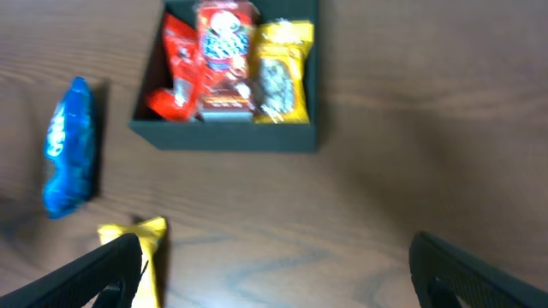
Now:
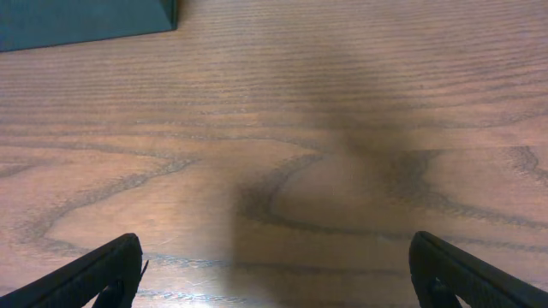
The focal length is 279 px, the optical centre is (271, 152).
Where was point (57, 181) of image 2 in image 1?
[241, 252]
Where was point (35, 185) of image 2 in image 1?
[228, 251]
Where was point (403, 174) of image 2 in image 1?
hidden
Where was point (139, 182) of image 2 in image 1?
[291, 263]
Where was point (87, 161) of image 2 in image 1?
[259, 242]
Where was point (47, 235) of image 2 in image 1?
[237, 286]
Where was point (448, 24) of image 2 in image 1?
[513, 181]
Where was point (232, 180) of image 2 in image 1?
[349, 273]
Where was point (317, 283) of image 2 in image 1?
out of view
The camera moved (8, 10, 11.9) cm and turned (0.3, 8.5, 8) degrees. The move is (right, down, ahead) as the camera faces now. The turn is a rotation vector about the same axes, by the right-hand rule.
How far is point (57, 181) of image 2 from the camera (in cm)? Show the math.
In image 1: (241, 252)
Lens distortion: small
With the camera's turn undone = (241, 252) rotated by (-0.3, -8.5, -8) degrees = (213, 262)
Disparity in x = 213 − 57 = 156 px
Pixels from centre = 213 − 271 = -58 px
Depth = (focal length × move right − pixels from centre × move ahead) ÷ disparity = (279 × 8 − (-58) × 11.9) ÷ 156 = (2232 − (-690.2)) ÷ 156 = 2922.2 ÷ 156 = 18.7 cm
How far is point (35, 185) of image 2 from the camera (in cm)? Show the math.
In image 1: (228, 251)
Lens distortion: small
With the camera's turn undone = (228, 251) rotated by (-0.3, -8.5, -8) degrees = (199, 264)
Disparity in x = 199 − 35 = 164 px
Pixels from centre = 199 − 271 = -72 px
Depth = (focal length × move right − pixels from centre × move ahead) ÷ disparity = (279 × 8 − (-72) × 11.9) ÷ 164 = (2232 − (-856.8)) ÷ 164 = 3088.8 ÷ 164 = 18.8 cm
